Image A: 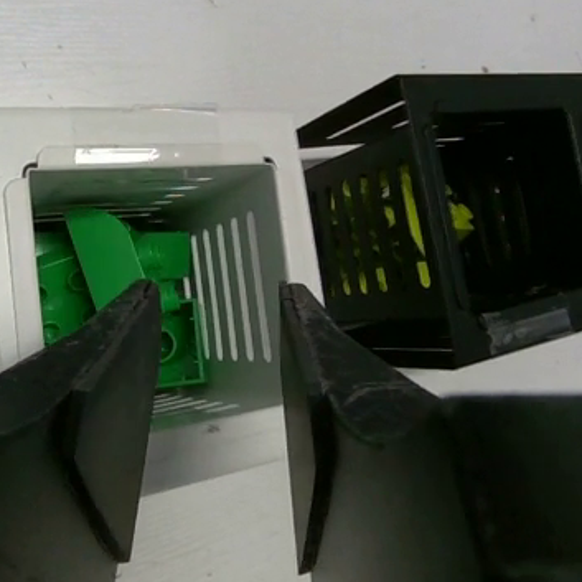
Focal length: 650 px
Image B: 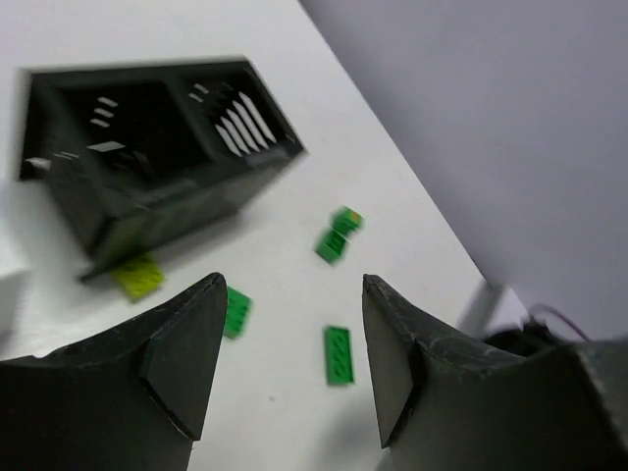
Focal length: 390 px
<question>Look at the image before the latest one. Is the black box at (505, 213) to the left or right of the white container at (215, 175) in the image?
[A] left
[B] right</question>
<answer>B</answer>
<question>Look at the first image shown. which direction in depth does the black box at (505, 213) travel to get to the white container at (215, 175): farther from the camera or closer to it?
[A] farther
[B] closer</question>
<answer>B</answer>
